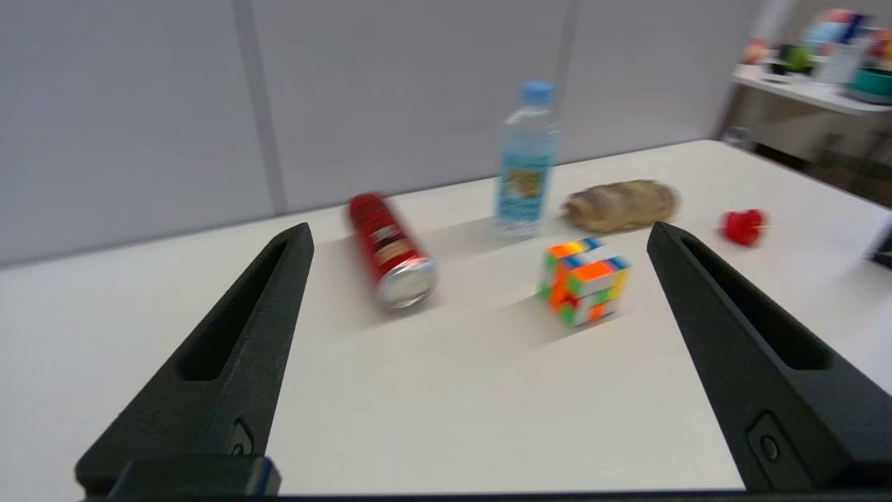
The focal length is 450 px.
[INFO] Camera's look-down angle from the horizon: 35 deg
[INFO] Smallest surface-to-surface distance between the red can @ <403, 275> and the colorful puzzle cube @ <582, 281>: 10.5 cm
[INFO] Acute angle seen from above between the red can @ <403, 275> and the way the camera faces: 31 deg
